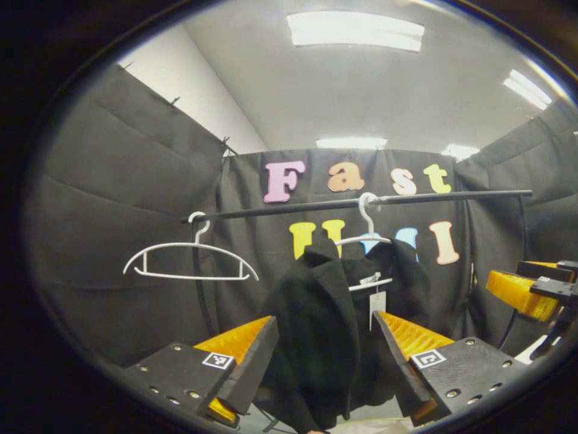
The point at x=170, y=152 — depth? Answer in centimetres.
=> Approx. 93.0 cm.
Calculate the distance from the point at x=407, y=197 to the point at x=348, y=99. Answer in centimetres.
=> Approx. 249.2 cm.
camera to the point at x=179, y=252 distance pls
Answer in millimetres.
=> Approx. 950 mm.
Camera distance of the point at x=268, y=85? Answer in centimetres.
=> Approx. 193.5 cm.
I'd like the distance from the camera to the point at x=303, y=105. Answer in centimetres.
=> Approx. 230.7 cm.
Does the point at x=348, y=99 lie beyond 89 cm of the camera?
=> Yes.
